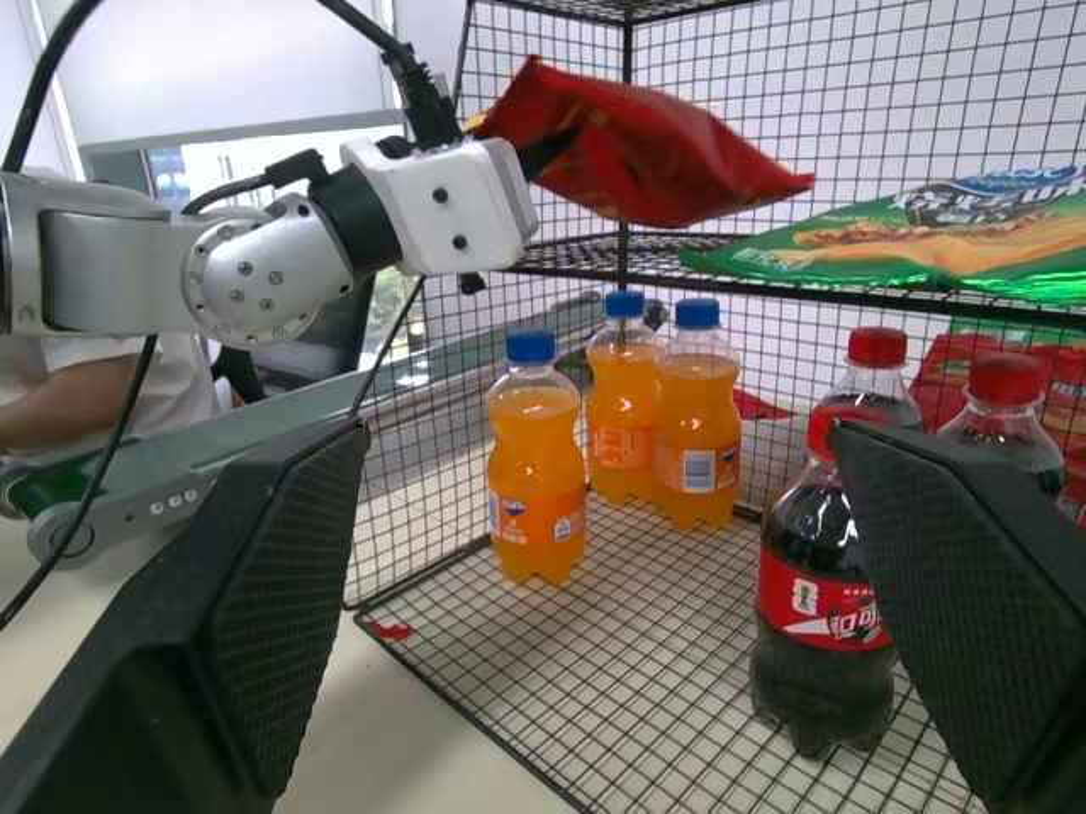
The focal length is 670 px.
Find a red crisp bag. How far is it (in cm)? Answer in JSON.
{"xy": [635, 182], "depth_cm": 31.6}
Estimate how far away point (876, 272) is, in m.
0.21
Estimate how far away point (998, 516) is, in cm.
6.7
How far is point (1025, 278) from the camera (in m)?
0.18
